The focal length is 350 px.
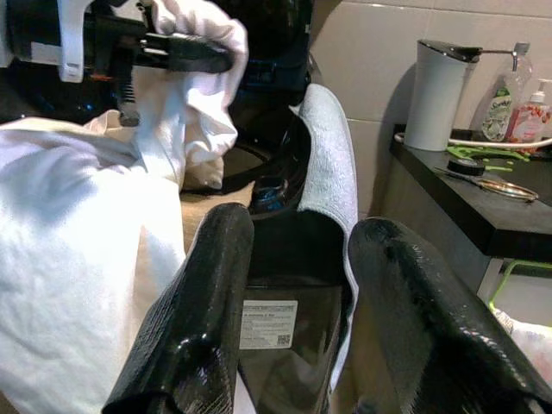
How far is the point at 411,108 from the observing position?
2.596 feet

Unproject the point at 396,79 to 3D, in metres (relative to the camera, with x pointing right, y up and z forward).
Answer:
(0.298, 0.300, 0.847)

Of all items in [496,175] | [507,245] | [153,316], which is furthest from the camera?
[496,175]

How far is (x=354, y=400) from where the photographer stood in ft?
2.964

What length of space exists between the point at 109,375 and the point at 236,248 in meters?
0.168

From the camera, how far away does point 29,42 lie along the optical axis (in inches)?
7.92

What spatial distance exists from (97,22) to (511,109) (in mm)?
873

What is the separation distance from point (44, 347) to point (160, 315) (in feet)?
0.605

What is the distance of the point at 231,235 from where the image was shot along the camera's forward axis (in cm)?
8.0

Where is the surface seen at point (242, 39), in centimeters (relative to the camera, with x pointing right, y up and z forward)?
(-2.4, 12.0, 25.6)

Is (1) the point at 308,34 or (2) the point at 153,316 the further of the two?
(1) the point at 308,34

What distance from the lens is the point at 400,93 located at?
2.808ft

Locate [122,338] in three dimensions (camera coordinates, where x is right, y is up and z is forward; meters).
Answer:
(-0.088, -0.079, 0.201)

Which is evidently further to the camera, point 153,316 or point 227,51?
point 227,51

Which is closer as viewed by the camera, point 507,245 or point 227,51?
point 227,51

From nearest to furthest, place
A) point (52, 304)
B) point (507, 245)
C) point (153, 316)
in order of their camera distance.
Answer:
point (153, 316)
point (52, 304)
point (507, 245)

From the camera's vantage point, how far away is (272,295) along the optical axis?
10.36 inches

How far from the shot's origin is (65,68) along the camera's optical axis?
0.209m

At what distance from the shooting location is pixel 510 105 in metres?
0.781

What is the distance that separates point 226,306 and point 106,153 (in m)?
0.256

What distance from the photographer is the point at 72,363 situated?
0.195 metres

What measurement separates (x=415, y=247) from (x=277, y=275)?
0.189m

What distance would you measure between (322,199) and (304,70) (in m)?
0.387
